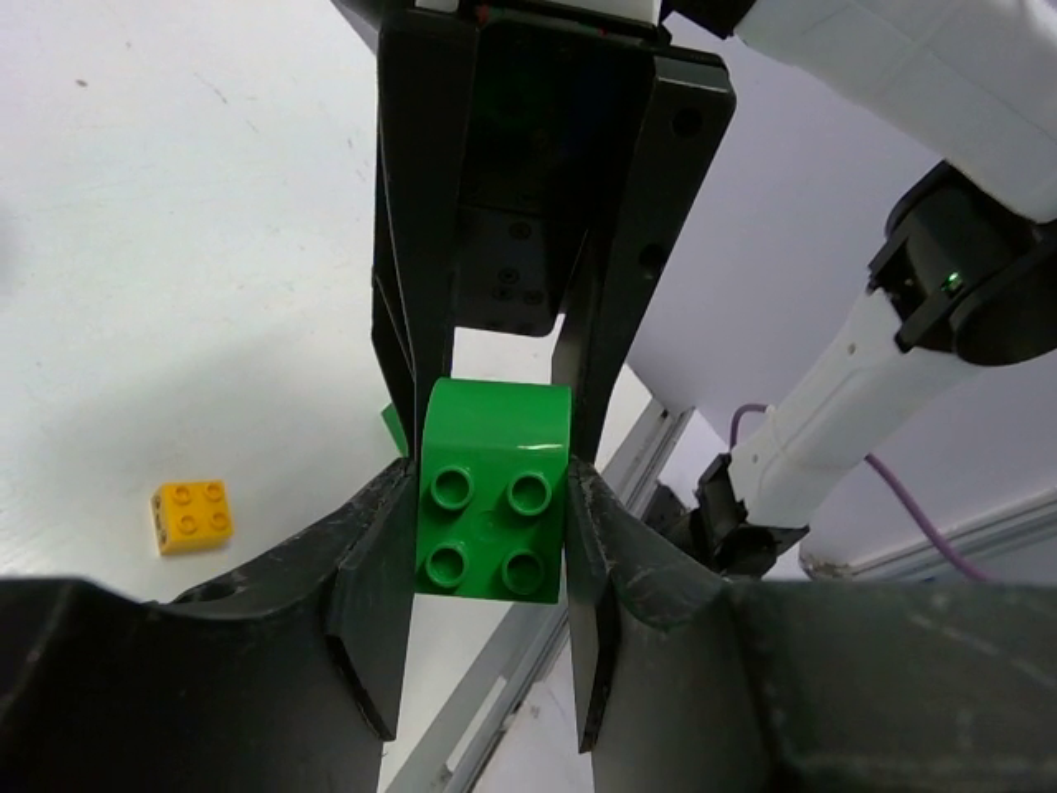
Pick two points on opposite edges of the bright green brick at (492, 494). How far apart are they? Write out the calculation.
Real span ~ 4.7 cm
Edges: (485, 599), (501, 381)
Apparent span = sqrt((501 - 485)**2 + (599 - 381)**2) = 219 px
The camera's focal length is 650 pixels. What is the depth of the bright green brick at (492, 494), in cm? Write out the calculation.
Depth = focal length * real span / apparent span = 650 * 4.7 / 219 = 13.9 cm
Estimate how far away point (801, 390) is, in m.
0.43
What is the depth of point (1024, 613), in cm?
3.3
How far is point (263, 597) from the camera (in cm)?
7.1
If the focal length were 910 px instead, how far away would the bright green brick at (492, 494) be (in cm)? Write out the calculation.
Depth = focal length * real span / apparent span = 910 * 4.7 / 219 = 19.5 cm
